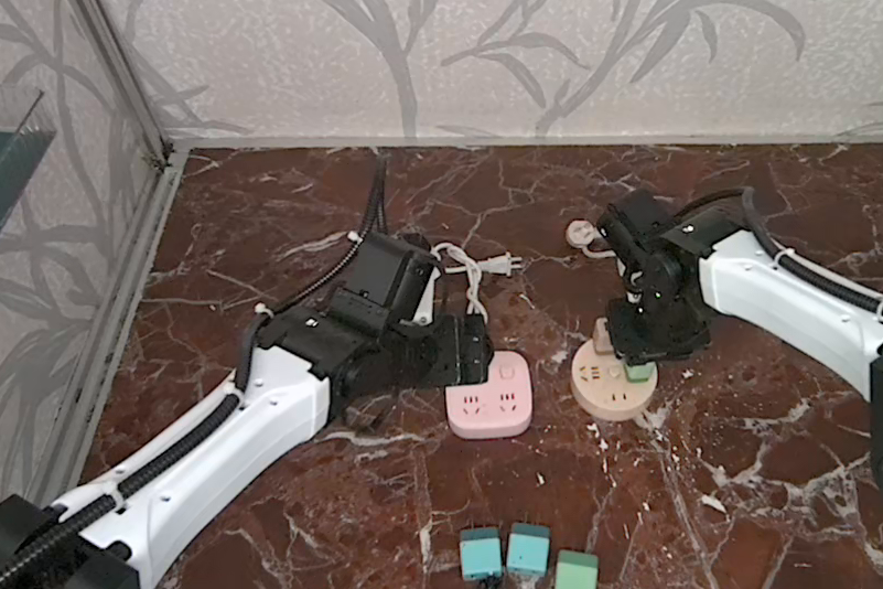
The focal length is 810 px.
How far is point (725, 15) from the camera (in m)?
1.124
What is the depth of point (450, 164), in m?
1.222
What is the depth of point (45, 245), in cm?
100.6
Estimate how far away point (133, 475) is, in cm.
46.1
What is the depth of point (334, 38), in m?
1.141
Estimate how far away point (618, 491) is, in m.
0.900
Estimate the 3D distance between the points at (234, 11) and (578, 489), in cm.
76.1
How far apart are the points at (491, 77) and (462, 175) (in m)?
0.150
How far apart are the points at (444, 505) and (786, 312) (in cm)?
46.7
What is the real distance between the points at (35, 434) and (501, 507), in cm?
56.8
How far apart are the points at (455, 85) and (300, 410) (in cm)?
73.7
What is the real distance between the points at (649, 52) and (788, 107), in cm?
25.2
